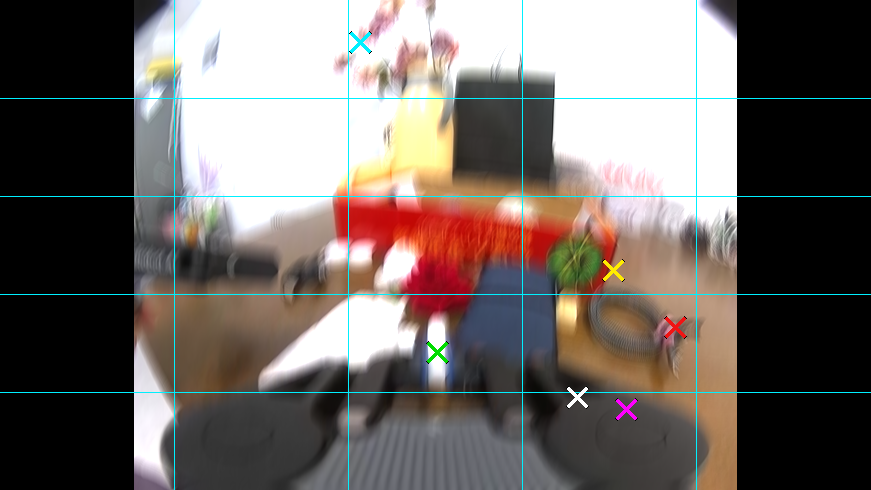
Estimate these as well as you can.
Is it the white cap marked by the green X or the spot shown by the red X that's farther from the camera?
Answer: the spot shown by the red X
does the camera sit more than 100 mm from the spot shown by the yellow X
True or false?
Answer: true
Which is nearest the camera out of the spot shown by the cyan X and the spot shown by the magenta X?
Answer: the spot shown by the magenta X
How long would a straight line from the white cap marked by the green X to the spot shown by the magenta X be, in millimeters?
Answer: about 73 mm
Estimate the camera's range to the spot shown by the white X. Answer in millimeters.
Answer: about 60 mm
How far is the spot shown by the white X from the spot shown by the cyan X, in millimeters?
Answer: about 845 mm
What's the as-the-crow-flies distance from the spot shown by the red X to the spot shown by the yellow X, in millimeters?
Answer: about 156 mm
